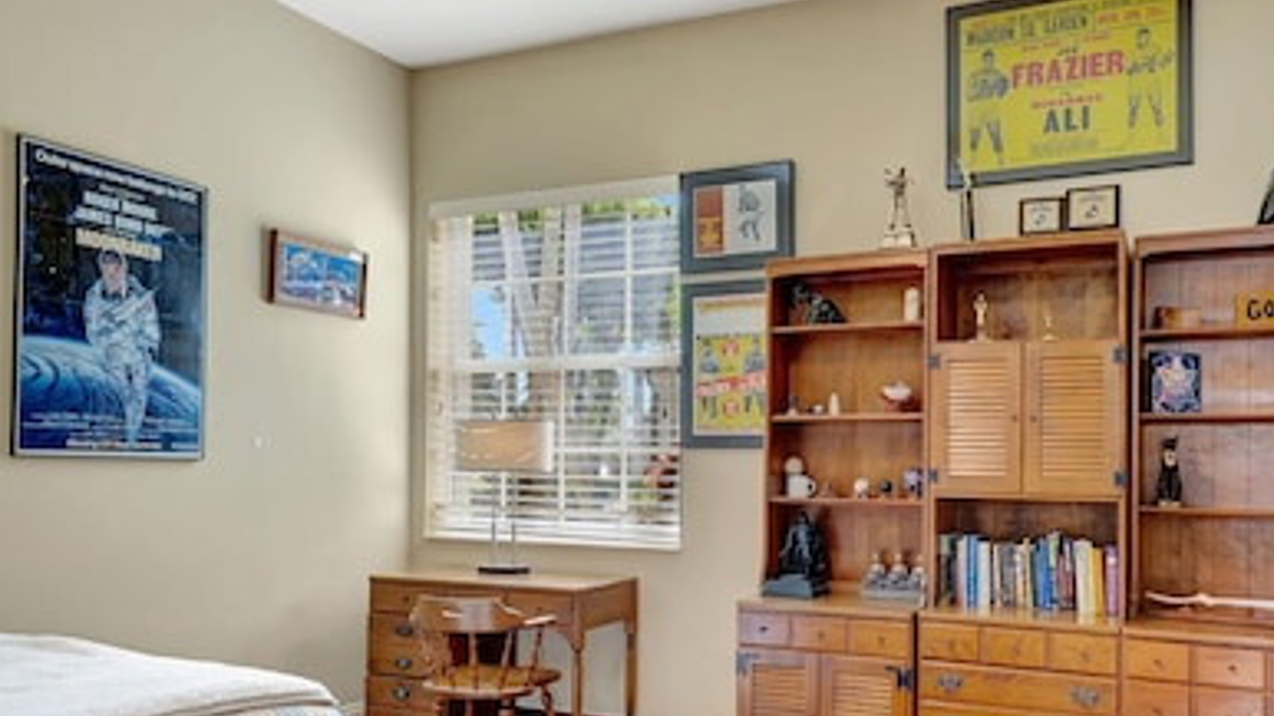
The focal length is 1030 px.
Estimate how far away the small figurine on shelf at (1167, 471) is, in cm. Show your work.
Edges: (1168, 435), (1168, 506)
Actual size ≈ 22.5 cm
Size in the image = 506 - 435 = 71 px
Depth = focal length × actual size / size in the image = 1030 × 22.5 / 71 = 326.4 cm
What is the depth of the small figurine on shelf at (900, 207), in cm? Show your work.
Edges: (900, 166), (899, 247)
Actual size ≈ 29.0 cm
Size in the image = √((900 - 899)² + (247 - 166)²) = 81 px
Depth = focal length × actual size / size in the image = 1030 × 29.0 / 81 = 368.8 cm
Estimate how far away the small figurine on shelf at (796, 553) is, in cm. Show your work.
Edges: (803, 509), (803, 599)
Actual size ≈ 32.2 cm
Size in the image = 599 - 509 = 90 px
Depth = focal length × actual size / size in the image = 1030 × 32.2 / 90 = 368.5 cm
